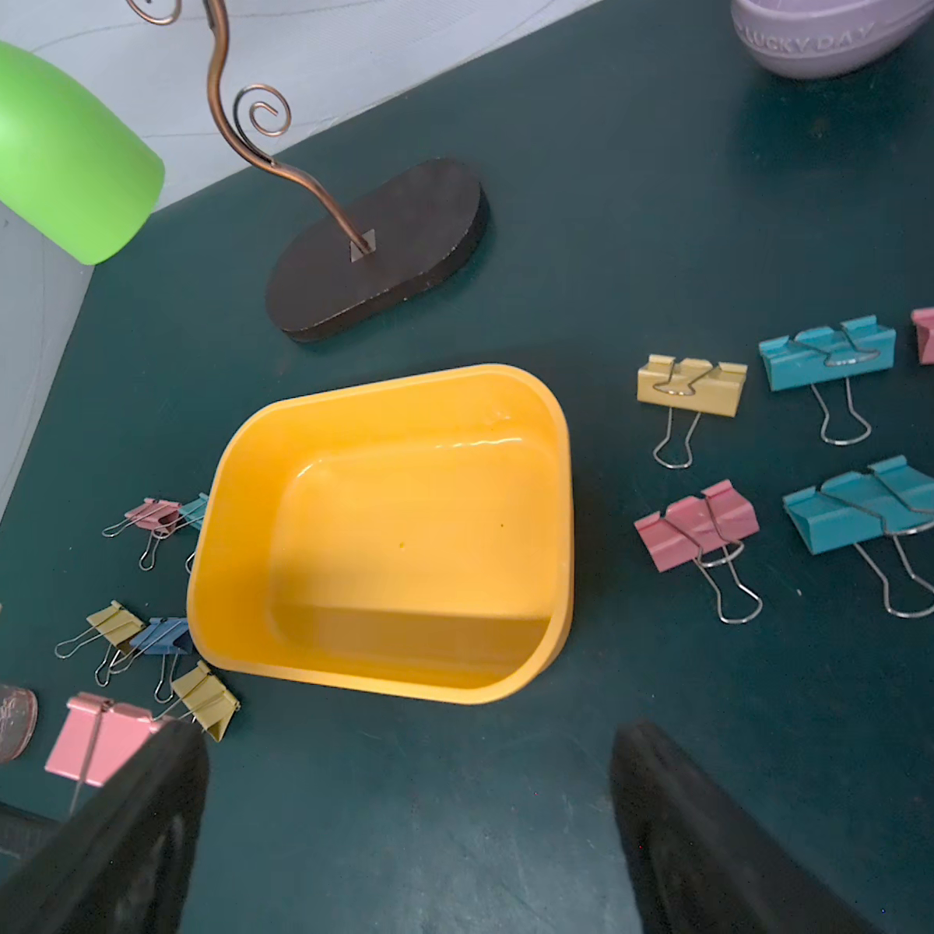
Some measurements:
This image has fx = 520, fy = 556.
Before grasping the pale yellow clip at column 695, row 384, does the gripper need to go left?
nope
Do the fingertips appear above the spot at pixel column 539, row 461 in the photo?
nope
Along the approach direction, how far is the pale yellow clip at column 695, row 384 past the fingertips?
roughly 21.9 cm
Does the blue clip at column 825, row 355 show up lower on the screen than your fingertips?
nope
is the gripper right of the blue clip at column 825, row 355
nope
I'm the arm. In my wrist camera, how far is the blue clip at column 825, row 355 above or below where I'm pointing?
up 1.2 cm
